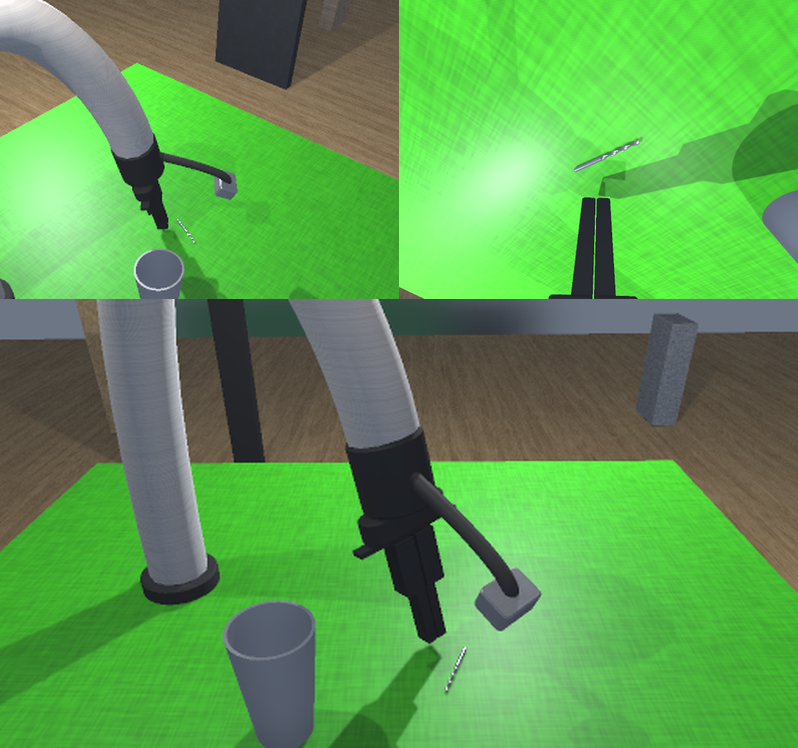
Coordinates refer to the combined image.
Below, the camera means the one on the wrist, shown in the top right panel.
Say how far the surface at (448,163) is from the surface at (610,169).

16.8 centimeters.

Say how far the surface at (678,59) is from the surface at (540,92).

9.9 centimeters.

Say how far the surface at (734,116) is from the surface at (795,94).

3.4 centimeters.

What depth would a depth sensor at the camera report for the surface at (540,92)?

11.6 centimeters.

How far from the camera would you say the surface at (678,59) is?

9.8 centimeters.

How far away from the viewer does the surface at (405,183) sit?

17.7 centimeters.

